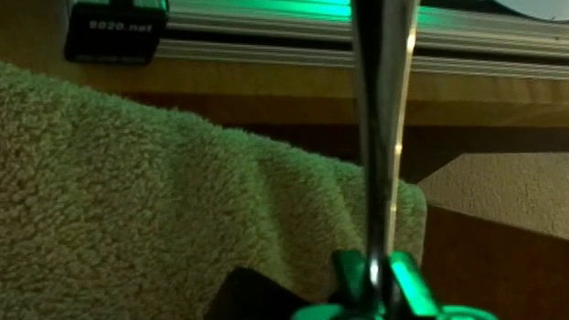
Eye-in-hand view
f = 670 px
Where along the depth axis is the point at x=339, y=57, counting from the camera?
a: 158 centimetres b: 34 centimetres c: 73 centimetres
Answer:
b
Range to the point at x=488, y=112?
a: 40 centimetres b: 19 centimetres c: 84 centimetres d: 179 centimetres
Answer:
a
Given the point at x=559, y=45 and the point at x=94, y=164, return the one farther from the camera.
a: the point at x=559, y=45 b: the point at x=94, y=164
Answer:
a
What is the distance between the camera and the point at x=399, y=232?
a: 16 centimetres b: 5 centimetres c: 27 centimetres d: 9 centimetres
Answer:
c
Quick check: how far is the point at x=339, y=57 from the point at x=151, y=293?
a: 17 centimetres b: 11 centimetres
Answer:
a
